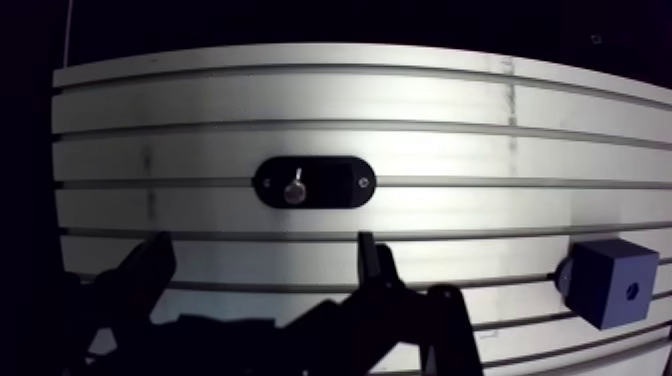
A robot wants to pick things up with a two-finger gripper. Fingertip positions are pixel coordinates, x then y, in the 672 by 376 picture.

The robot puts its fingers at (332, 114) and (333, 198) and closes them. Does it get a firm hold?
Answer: No

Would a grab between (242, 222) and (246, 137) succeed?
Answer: No

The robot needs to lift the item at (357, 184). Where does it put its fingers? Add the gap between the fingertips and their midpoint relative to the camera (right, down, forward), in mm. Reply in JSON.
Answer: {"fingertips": [[306, 133], [331, 230]], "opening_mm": 87, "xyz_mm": [-11, -14, 332]}

